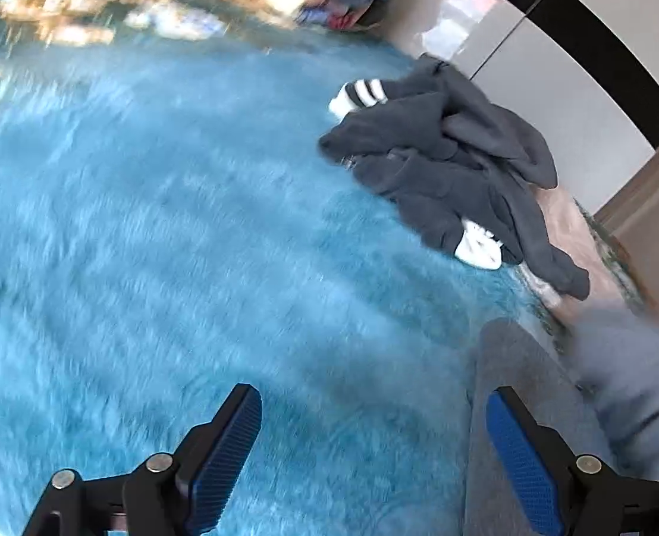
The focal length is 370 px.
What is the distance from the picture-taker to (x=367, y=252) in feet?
0.905

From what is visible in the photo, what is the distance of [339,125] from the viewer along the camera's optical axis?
14.65 inches

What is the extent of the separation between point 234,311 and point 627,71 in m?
2.156

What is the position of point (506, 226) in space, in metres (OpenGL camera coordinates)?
(0.197, 0.049, -0.372)

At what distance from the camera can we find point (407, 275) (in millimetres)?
281

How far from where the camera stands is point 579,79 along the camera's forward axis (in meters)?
1.354

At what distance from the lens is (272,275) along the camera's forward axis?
0.694ft

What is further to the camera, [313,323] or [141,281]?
[313,323]

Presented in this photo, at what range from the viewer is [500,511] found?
149 millimetres

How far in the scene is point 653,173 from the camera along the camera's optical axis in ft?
8.093

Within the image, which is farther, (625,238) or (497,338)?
(625,238)

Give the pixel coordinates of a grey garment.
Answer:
[542,386]

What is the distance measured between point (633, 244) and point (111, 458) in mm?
3778

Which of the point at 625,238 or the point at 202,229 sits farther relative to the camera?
the point at 625,238

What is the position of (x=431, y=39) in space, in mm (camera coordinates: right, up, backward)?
(475, 1159, -1517)

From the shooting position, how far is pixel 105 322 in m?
0.140

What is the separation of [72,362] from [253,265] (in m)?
0.116

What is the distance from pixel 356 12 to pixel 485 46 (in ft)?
2.673

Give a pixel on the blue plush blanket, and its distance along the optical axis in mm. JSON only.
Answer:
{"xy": [125, 258], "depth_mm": 166}
